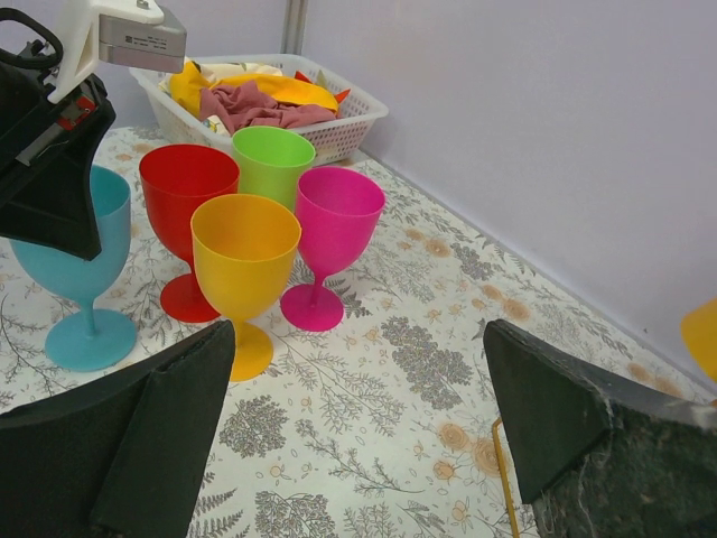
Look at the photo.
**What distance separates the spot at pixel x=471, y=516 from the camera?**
About 38.5 cm

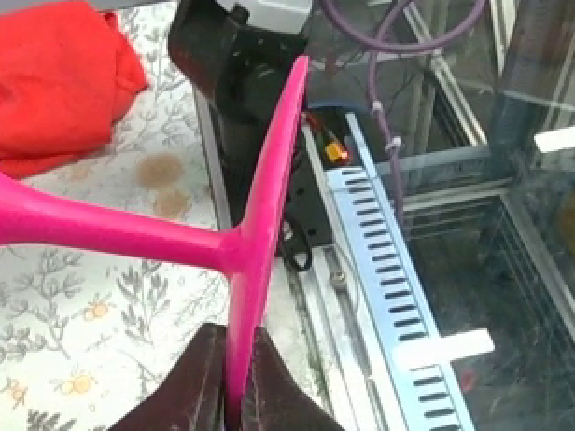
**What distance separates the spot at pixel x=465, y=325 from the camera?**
About 48.8 cm

